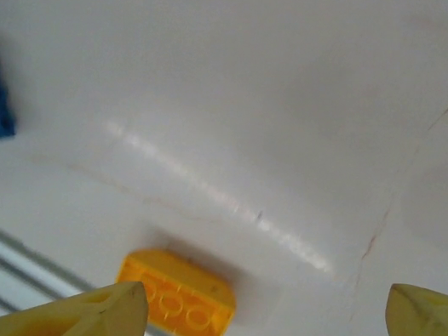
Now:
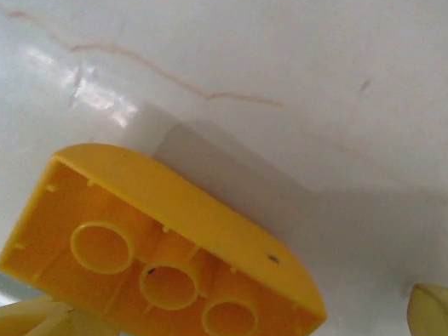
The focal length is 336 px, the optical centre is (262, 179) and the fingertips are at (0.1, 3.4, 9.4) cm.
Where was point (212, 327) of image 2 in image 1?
[191, 322]
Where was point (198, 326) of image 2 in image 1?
[185, 322]
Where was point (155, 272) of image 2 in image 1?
[164, 299]
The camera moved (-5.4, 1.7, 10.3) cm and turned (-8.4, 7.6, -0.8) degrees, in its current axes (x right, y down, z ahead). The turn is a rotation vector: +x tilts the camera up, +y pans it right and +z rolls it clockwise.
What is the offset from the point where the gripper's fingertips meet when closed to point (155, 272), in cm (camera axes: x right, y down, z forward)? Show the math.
In image 1: (164, 299)
Lens distortion: small
Corrected for the turn = (164, 299) rotated by (8.4, -7.6, 0.8) degrees = (117, 248)
Shift in x = 117 - 155 = -38 px
Pixels from centre = 117 - 262 = -145 px
Depth = (focal length * move right - pixels from centre * move ahead) / shift = (336 * (-5.4) - (-145) * 10.3) / (-38) = (-1814.4 - (-1493.5)) / (-38) = -320.9 / (-38) = 8.4 cm
Right of the camera = (x - centre x) * depth / focal length = (155 - 262) * 8.4 / 336 = -2.7 cm
Down from the camera = (y - centre y) * depth / focal length = (272 - 179) * 8.4 / 336 = 2.3 cm
From the fingertips = (right, down, depth) - fingertips = (-2.7, 2.3, 8.4) - (0.1, 3.4, 9.4) = (-2.8, -1.1, -1.0) cm
Between the fingers? maybe
